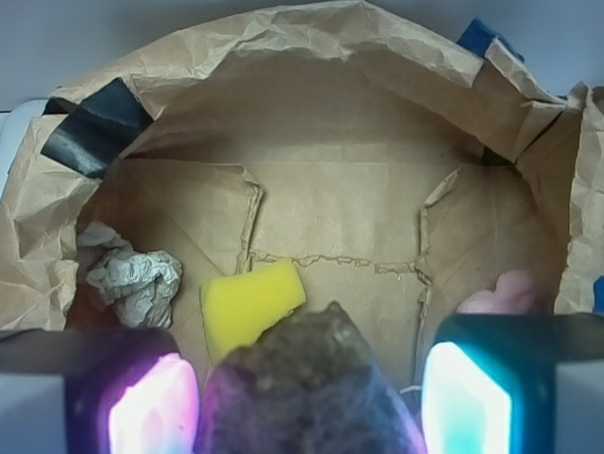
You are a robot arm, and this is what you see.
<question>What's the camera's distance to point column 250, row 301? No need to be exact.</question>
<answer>Point column 250, row 301 lies at roughly 19 centimetres from the camera.</answer>
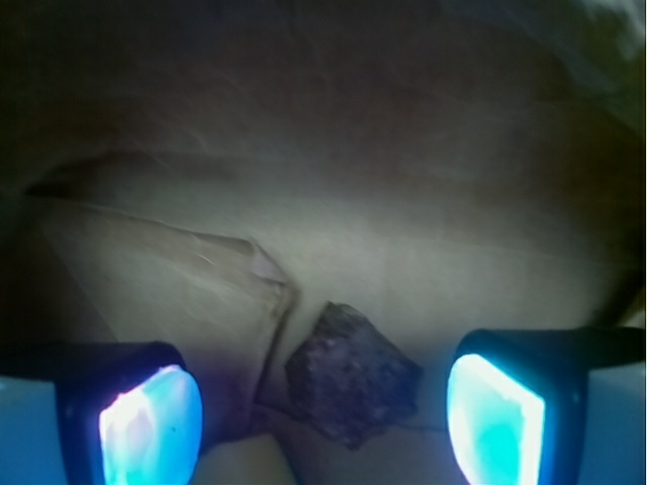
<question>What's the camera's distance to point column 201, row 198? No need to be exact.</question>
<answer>Point column 201, row 198 lies at roughly 10 centimetres from the camera.</answer>
